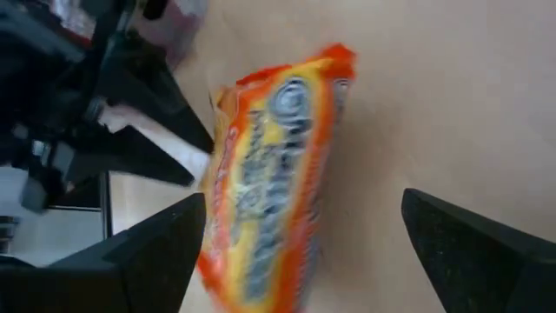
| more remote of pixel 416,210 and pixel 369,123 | pixel 369,123 |
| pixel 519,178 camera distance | 9.7 cm |
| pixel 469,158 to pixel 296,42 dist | 13.0 cm |
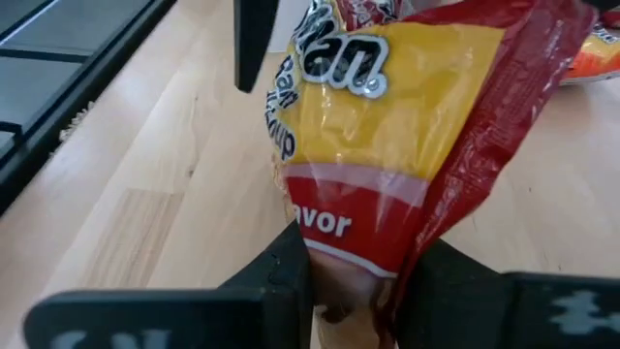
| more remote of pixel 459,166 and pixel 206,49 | pixel 206,49 |
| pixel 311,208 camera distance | 7.2 cm |
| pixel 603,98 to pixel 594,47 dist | 4.1 cm |
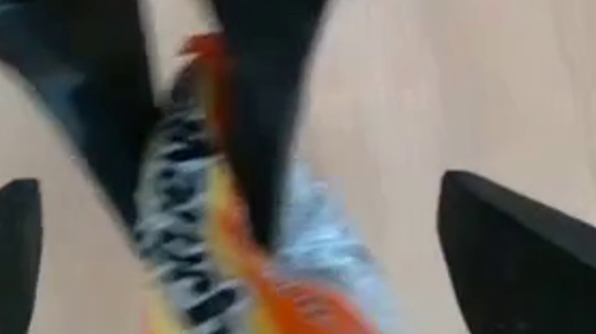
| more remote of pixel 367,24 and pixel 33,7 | pixel 367,24 |
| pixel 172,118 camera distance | 14.6 cm |
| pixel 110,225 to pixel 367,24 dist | 12.0 cm |
